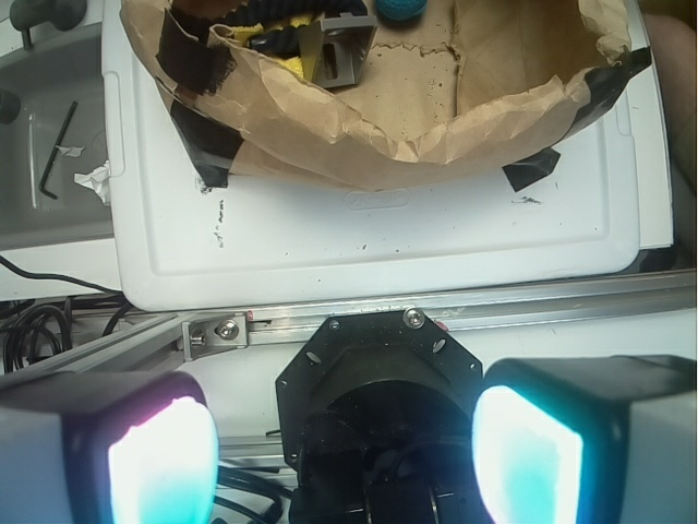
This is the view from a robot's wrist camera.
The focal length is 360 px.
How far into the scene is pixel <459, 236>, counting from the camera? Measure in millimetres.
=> 288
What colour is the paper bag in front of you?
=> The paper bag is brown.
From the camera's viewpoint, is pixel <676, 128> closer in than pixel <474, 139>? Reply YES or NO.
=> NO
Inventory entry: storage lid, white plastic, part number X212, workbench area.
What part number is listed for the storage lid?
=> Part number X212
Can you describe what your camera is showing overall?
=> I'm looking down at a white plastic lid or tray with an open paper bag on it, patched with dark tape and holding a few items. To the left is a grey tray with a bent metal tool and scraps of white paper. Nearer to me are metal rails, cables, a black octagonal plate and two glowing gripper fingers.
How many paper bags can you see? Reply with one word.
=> One
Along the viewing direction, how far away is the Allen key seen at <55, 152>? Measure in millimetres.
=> 326
